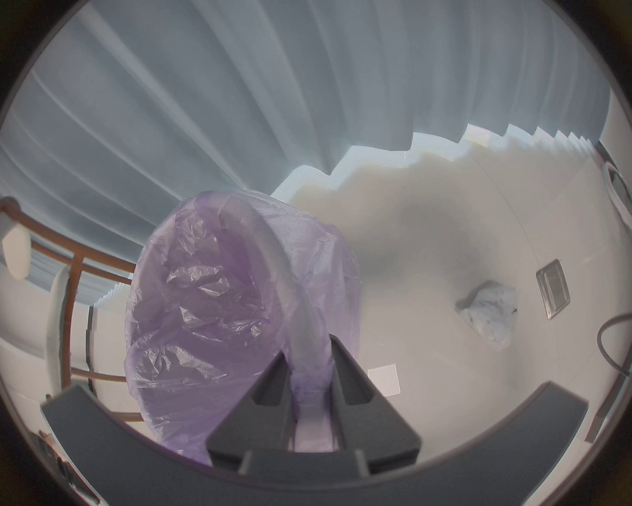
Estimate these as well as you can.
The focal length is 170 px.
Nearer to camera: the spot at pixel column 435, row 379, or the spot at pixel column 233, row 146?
The spot at pixel column 435, row 379
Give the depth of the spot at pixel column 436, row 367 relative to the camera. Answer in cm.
24.0 cm
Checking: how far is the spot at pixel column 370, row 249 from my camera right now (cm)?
37.0 cm
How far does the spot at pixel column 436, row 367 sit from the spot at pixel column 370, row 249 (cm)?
27.8 cm
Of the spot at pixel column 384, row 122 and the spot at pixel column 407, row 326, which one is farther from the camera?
The spot at pixel column 384, row 122
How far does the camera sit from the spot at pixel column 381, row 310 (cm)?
31.7 cm
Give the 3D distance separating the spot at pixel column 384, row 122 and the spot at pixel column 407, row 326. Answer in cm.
47.2 cm
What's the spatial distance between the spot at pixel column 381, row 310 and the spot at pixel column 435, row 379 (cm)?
17.7 cm
